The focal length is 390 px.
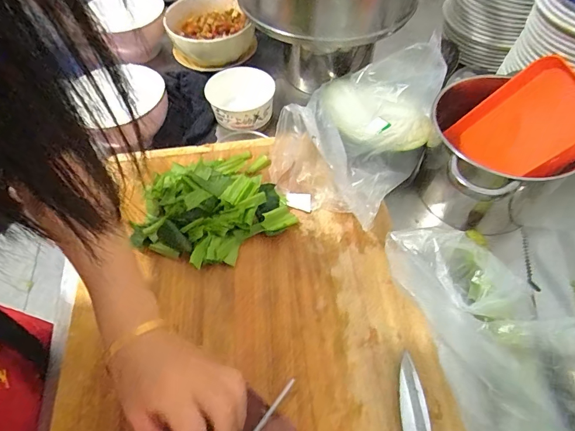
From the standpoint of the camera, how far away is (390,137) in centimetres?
45.3

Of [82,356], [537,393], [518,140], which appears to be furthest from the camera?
[518,140]

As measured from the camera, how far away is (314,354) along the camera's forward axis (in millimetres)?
391

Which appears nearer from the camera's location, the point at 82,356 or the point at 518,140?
the point at 82,356

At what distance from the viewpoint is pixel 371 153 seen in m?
0.45

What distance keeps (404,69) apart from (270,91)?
191 mm

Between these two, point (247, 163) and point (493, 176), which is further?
point (247, 163)

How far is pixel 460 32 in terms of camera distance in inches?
26.66

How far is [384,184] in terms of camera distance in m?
0.43

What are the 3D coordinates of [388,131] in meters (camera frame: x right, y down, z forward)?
(0.123, -0.102, 0.464)

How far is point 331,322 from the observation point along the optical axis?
40.9cm

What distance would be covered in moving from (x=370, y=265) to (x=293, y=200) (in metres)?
0.13

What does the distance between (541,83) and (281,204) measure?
0.36 meters

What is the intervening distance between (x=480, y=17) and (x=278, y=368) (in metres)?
0.66

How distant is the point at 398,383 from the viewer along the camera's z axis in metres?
0.37

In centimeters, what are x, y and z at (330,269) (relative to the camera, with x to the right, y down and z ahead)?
(5.0, 6.3, 44.7)

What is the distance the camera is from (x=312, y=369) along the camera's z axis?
1.250ft

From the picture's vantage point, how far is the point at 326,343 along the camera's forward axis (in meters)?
0.40

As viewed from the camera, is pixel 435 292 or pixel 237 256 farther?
pixel 237 256

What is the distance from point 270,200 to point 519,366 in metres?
0.32

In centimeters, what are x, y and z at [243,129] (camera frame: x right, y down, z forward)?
(-6.8, -13.3, 60.0)

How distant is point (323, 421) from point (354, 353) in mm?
71

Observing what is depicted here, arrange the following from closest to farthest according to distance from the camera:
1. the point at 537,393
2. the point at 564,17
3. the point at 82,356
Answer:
the point at 537,393
the point at 82,356
the point at 564,17
